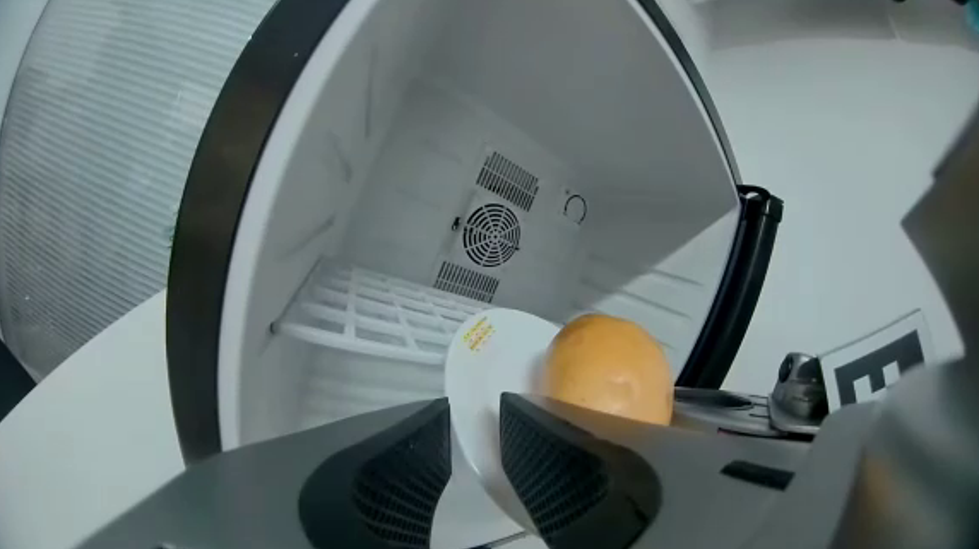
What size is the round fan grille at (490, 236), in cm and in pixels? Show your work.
Actual size ≈ 8.0 cm
Opposite edges: (485, 267), (497, 203)
Size in the image = √((497 - 485)² + (267 - 203)²) = 65 px
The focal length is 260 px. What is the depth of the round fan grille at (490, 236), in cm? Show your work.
Distance from the camera = focal length × actual size / size in the image = 260 × 8.0 / 65 = 32.0 cm
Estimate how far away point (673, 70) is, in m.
0.125
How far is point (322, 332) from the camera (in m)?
0.110
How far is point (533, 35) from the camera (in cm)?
14.8
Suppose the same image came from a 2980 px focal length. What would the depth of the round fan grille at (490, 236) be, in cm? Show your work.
Distance from the camera = focal length × actual size / size in the image = 2980 × 8.0 / 65 = 366.8 cm
